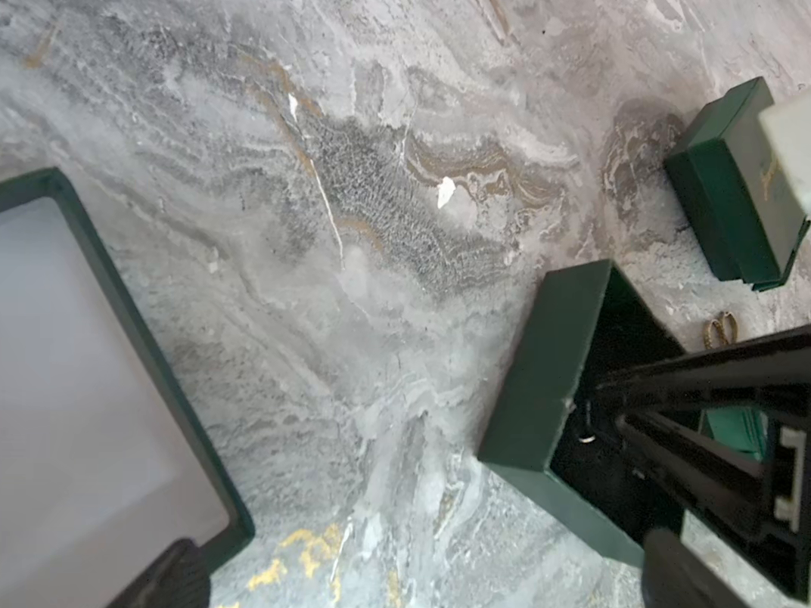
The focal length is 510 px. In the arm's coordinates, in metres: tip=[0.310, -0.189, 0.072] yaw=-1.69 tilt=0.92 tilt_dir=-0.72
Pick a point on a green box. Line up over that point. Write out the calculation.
Green box: at (742, 209)
Going straight down, the gripper lands at: (300, 509)
Error right in the picture ≈ 0.226 m
Error up in the picture ≈ 0.121 m
Picture right, in the arm's axes = (cos(yaw), sin(yaw)) = (cos(-1.69), sin(-1.69)) = (-0.119, -0.993)
Picture up, in the arm's axes = (-sin(yaw), cos(yaw)) = (0.993, -0.119)
Move = error right × picture right + error up × picture up = 0.226 × (-0.119, -0.993) + 0.121 × (0.993, -0.119) = (0.093, -0.239) m
Target = tip + move = (0.310, -0.189) + (0.093, -0.239) = (0.403, -0.428) m
Length of the move = √(0.093² + (-0.239)²) = 0.256 m
Lined up to begin with (within 0.02 m)? 0.256 ≥ 0.02, so no
